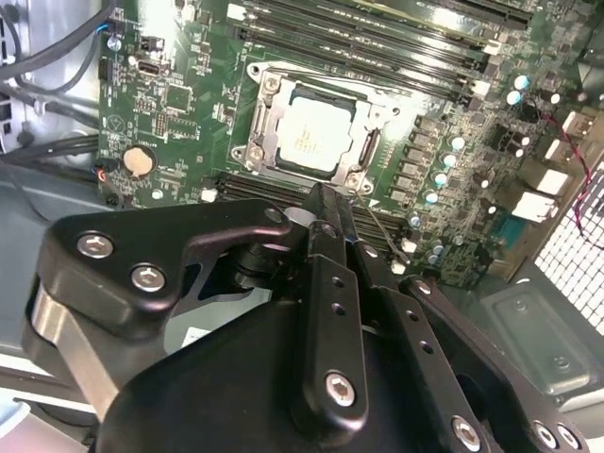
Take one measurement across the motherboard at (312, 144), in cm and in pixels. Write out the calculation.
Actual size ≈ 32.3 cm
Edge pixels: (100, 144), (582, 144)
Size in the image = 582 - 100 = 482 px
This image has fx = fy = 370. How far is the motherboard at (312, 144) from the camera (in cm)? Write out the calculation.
Distance from the camera = focal length · actual size / size in the image = 370 · 32.3 / 482 = 24.8 cm
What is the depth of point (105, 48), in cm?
23.4
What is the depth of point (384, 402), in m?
0.072
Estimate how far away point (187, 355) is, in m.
0.064
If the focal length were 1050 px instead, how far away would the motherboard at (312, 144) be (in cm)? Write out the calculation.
Distance from the camera = focal length · actual size / size in the image = 1050 · 32.3 / 482 = 70.4 cm
